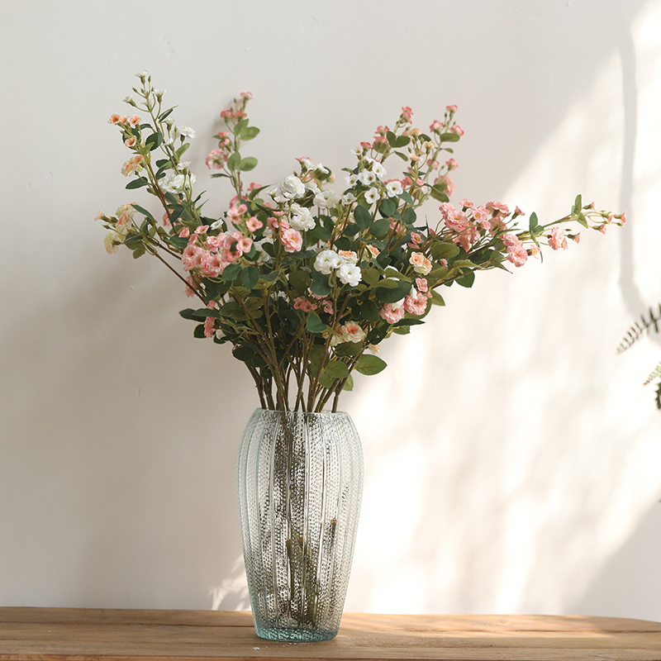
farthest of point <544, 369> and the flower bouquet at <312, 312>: point <544, 369>
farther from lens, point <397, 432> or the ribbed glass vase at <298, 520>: point <397, 432>
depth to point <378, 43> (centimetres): 124
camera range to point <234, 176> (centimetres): 118
